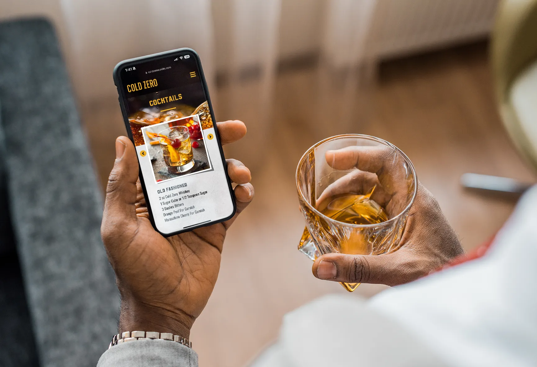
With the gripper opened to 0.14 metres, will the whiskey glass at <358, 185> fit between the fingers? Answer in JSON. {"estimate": true}
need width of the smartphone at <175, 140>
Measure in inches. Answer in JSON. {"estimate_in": 2.7}
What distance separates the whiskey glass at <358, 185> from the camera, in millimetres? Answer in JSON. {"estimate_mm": 576}
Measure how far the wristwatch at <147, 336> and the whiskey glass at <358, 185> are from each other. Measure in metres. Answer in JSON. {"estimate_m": 0.206}
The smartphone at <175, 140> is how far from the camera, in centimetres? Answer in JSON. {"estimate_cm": 58.5}
